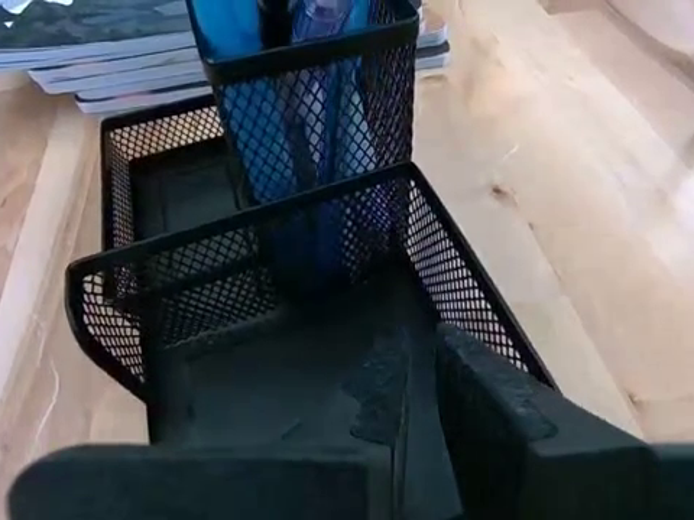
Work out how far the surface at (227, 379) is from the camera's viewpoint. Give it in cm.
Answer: 16.7 cm.
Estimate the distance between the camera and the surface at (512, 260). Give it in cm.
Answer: 19.1 cm.
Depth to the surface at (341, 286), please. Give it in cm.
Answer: 18.4 cm.
